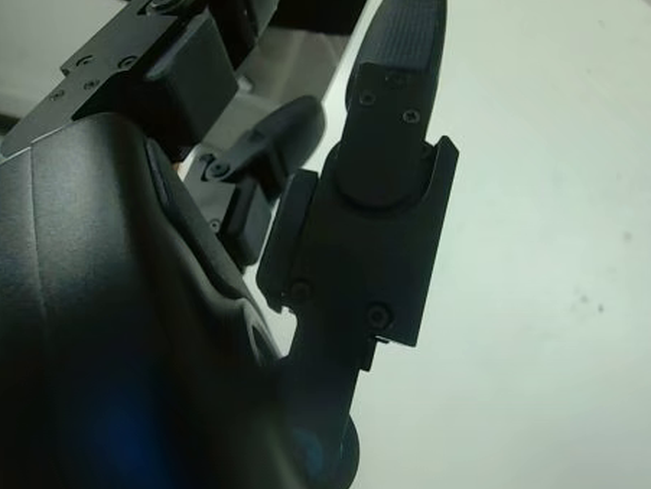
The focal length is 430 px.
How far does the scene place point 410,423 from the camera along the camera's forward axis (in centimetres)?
27.0

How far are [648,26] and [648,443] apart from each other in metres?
0.167

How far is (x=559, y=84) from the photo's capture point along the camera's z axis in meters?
0.223

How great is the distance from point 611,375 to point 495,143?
12.9 cm

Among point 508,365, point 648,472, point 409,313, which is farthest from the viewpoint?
point 508,365

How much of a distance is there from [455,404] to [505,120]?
159 millimetres

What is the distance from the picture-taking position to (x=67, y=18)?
7.002ft

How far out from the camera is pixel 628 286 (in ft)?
0.598

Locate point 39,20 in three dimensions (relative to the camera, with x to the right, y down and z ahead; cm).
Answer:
(-153.4, -120.4, 211.6)

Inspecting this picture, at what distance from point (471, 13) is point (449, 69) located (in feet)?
0.121

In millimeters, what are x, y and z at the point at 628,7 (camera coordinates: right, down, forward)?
(135, -106, 199)

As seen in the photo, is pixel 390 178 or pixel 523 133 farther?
pixel 523 133

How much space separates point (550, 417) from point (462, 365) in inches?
2.01

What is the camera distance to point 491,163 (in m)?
0.250

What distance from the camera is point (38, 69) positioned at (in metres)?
2.251

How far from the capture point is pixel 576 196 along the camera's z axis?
206 mm

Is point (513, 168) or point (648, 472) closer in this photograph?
point (648, 472)

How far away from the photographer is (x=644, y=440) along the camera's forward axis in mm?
169

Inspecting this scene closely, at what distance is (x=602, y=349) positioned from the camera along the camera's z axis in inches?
7.36

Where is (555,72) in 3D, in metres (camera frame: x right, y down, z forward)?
(0.115, -0.087, 0.226)

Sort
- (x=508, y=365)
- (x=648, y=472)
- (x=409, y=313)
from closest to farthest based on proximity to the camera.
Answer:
(x=409, y=313), (x=648, y=472), (x=508, y=365)

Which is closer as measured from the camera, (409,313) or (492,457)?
(409,313)

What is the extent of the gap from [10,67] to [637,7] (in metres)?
2.919
